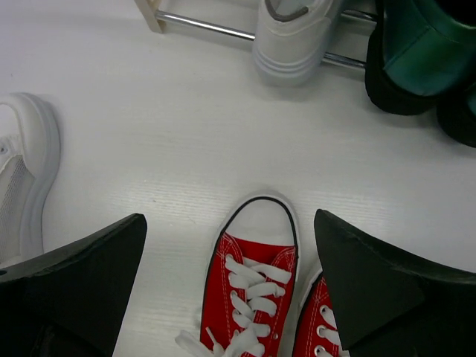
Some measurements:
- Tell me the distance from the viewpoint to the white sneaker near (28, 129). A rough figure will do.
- Roughly 0.31 metres from the viewpoint.
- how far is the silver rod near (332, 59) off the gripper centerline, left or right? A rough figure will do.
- From here, 0.11 metres right.
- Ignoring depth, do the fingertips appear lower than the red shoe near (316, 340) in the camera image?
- No.
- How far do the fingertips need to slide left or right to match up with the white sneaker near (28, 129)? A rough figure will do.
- About 0.22 metres left.
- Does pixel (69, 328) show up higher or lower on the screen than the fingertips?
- In the picture, pixel (69, 328) appears lower than the fingertips.
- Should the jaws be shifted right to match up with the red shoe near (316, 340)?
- yes
